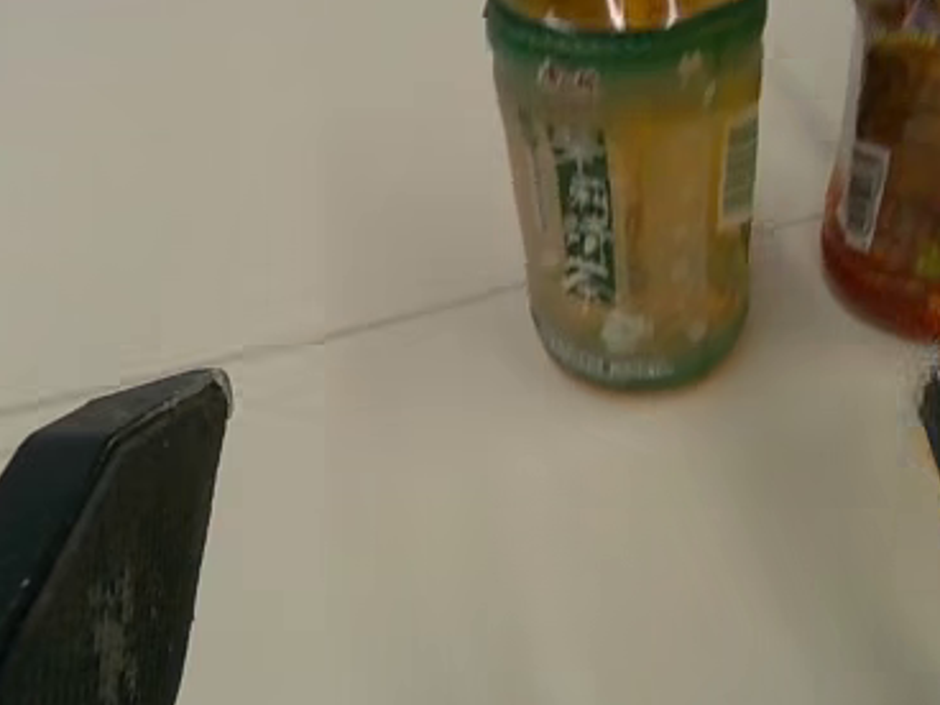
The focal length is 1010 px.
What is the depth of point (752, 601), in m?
0.228
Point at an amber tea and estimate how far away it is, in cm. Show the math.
Location: (634, 139)
Endpoints: (491, 61), (761, 78)
Size in the image = sqrt((761 - 491)**2 + (78 - 61)**2) = 271 px
True size ~ 6.0 cm
Distance = focal length * true size / size in the image = 1010 * 6.0 / 271 = 22.4 cm
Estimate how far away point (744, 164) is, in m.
0.237
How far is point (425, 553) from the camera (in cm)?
25.3
